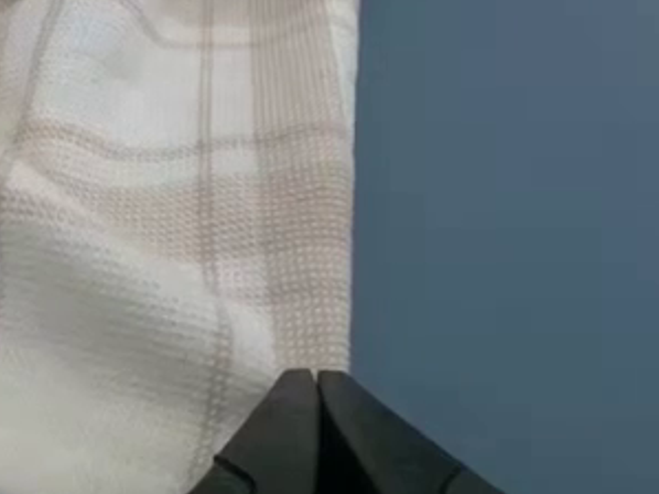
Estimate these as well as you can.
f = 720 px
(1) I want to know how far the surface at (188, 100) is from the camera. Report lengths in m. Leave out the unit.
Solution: 0.160
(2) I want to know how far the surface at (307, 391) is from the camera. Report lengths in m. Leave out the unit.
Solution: 0.096
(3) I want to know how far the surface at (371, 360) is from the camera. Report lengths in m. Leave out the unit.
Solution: 0.131
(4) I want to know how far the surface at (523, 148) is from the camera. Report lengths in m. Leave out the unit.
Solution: 0.172
